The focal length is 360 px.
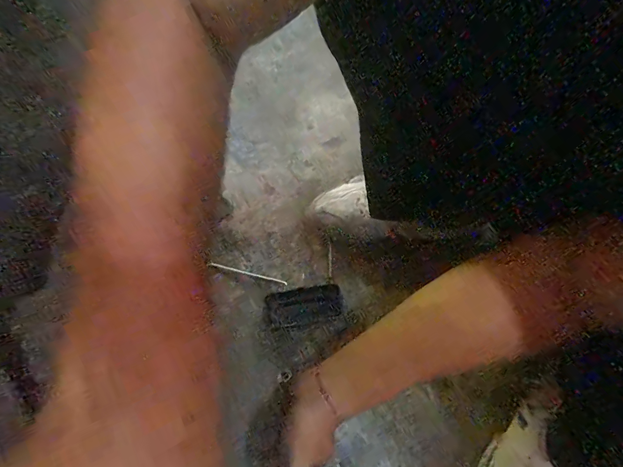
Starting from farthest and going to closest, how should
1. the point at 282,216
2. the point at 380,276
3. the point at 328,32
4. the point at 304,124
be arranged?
the point at 304,124, the point at 282,216, the point at 380,276, the point at 328,32

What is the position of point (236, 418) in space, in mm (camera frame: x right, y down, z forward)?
(-94, 232, 456)

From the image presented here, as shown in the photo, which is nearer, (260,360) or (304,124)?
(260,360)

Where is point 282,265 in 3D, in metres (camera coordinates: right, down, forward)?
(-0.045, 0.050, 0.567)

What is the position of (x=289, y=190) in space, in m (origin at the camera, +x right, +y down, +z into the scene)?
(-0.038, -0.075, 0.629)

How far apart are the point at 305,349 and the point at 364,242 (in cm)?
17.3

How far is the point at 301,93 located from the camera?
2.315 ft

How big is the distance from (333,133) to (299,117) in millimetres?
76

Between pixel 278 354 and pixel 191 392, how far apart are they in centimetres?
11.7

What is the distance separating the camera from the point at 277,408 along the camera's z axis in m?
0.468

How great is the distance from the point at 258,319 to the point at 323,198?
20.9 cm

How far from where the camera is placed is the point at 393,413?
0.447 metres

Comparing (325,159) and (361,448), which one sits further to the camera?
(325,159)

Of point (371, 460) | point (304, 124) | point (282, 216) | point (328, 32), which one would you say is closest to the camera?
point (328, 32)

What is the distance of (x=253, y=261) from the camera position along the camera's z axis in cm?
56.7

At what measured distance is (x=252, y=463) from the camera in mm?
439

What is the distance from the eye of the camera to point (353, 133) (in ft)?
2.213

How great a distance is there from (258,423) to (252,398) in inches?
1.22

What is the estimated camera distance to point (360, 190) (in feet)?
1.846

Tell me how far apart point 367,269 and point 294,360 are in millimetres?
163

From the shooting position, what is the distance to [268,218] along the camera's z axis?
0.605 meters

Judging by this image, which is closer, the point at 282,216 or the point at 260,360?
the point at 260,360

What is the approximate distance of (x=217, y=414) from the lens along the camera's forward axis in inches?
17.88
